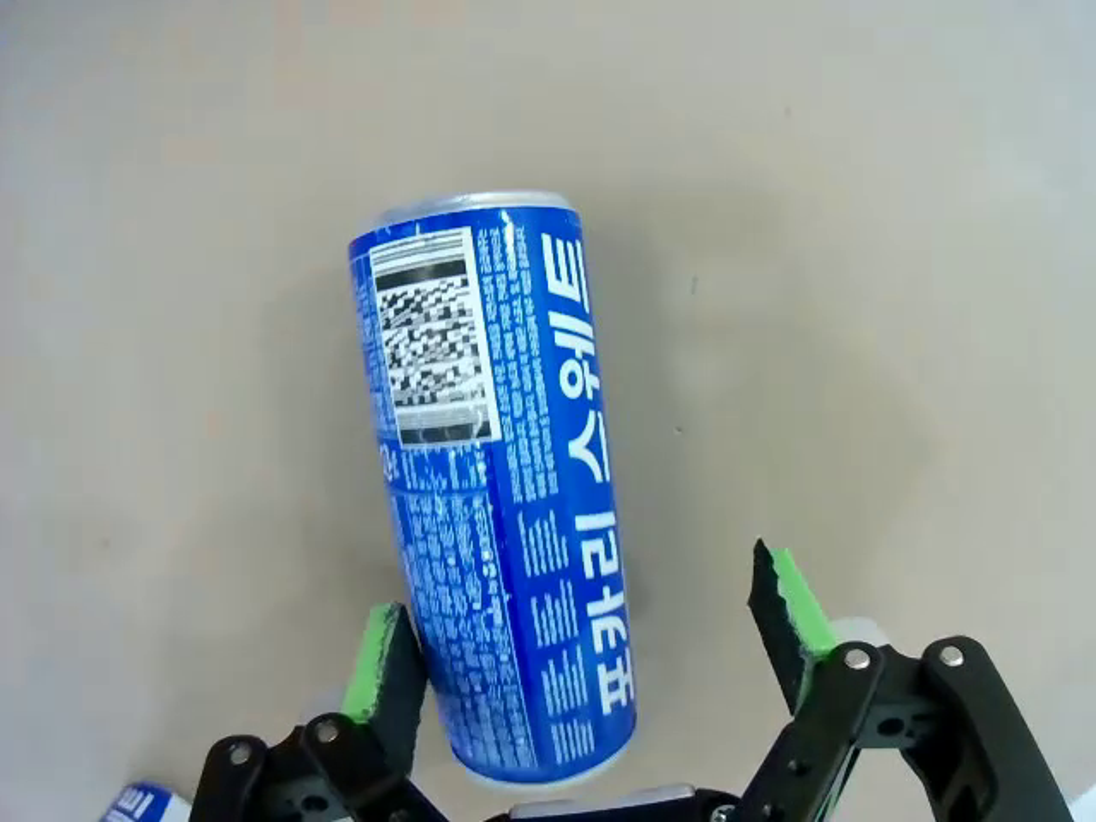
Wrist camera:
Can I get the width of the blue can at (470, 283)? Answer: about 1.9 inches
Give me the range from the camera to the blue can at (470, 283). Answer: about 4.5 inches
